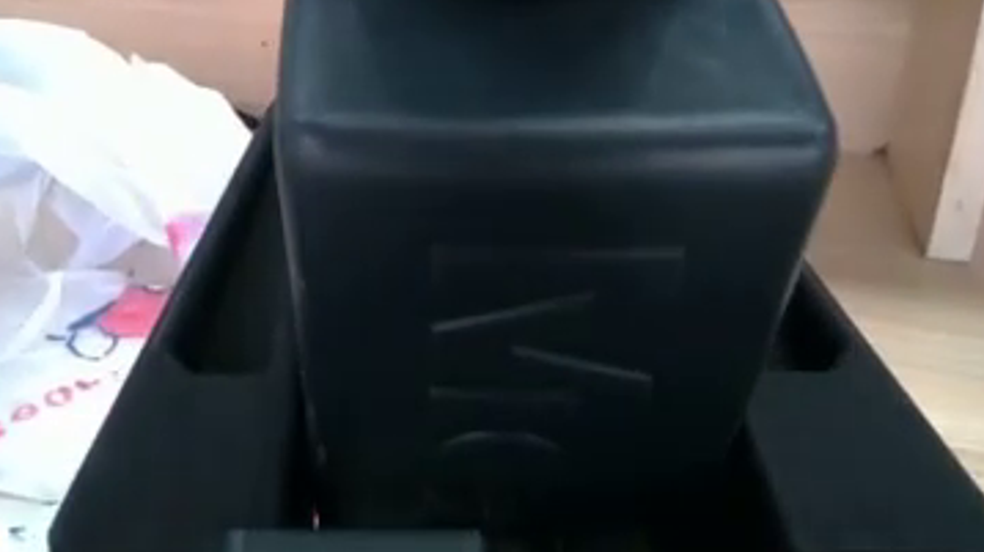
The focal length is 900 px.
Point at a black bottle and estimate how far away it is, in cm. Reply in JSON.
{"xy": [559, 130], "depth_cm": 5.6}
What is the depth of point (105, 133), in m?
0.418
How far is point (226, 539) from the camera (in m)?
0.063
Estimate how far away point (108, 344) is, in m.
0.391
